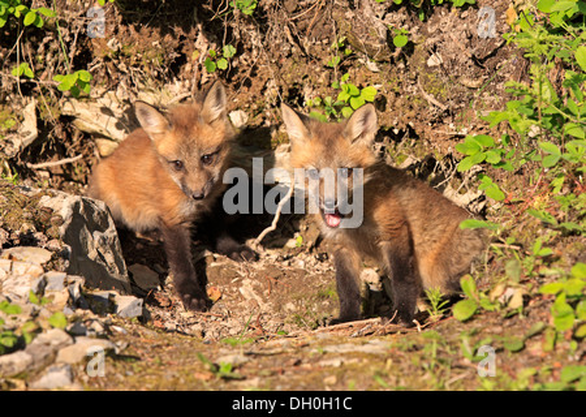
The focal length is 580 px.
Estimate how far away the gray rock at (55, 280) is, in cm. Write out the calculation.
Opposite edges: (44, 276), (66, 276)
Real size ≈ 12.0 cm
Size in pixels = 66 - 44 = 22 px
Depth = focal length * real size / size in pixels = 580 * 12.0 / 22 = 316.4 cm
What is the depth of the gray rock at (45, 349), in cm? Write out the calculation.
Opposite edges: (30, 368), (67, 332)
Real size ≈ 23.0 cm
Size in pixels = sqrt((67 - 30)^2 + (368 - 332)^2) = 52 px
Depth = focal length * real size / size in pixels = 580 * 23.0 / 52 = 256.5 cm
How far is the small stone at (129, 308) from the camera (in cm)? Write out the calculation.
Opposite edges: (115, 303), (143, 303)
Real size ≈ 17.0 cm
Size in pixels = 143 - 115 = 28 px
Depth = focal length * real size / size in pixels = 580 * 17.0 / 28 = 352.1 cm
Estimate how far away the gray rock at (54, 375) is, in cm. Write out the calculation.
Opposite edges: (29, 385), (73, 379)
Real size ≈ 19.2 cm
Size in pixels = sqrt((73 - 29)^2 + (385 - 379)^2) = 44 px
Depth = focal length * real size / size in pixels = 580 * 19.2 / 44 = 253.1 cm
